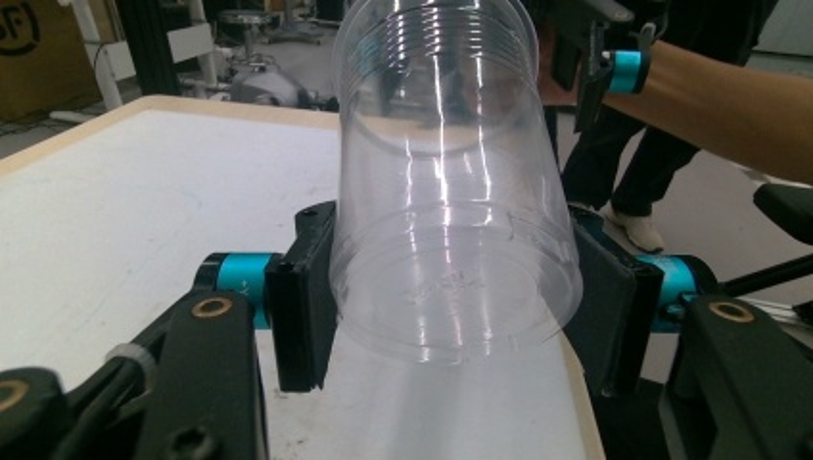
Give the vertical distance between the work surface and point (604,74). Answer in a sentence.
Its height is 17.5cm.
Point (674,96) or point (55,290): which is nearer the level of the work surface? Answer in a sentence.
It's point (55,290).
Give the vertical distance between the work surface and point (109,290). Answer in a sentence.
It's 0.0cm up.
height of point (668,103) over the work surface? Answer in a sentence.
Its height is 13.5cm.
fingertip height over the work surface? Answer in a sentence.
I'd estimate 13.7cm.
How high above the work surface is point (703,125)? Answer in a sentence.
It's 12.2cm up.
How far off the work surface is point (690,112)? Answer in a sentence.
Its height is 13.0cm.
